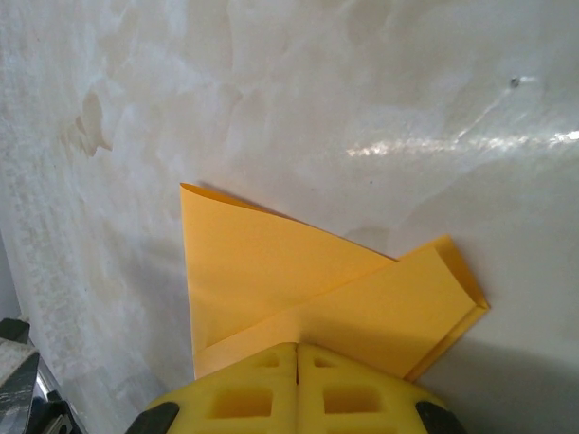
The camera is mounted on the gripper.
farthest of the spot at pixel (31,142) and the spot at pixel (69,104)	The spot at pixel (31,142).
distance from camera to the spot at pixel (148,7)	4in.
the spot at pixel (311,287)-to-spot at pixel (11,154) depth gap	10in.
camera depth of the spot at pixel (251,334)	4in.
the spot at pixel (130,383) distance from viewpoint	8in.
point-to-point distance the spot at pixel (148,7)–the spot at pixel (69,104)	4in.
range the spot at pixel (130,383) to the spot at pixel (31,142)	7in.
3D distance between the spot at pixel (11,154) and the spot at pixel (311,287)	15in.
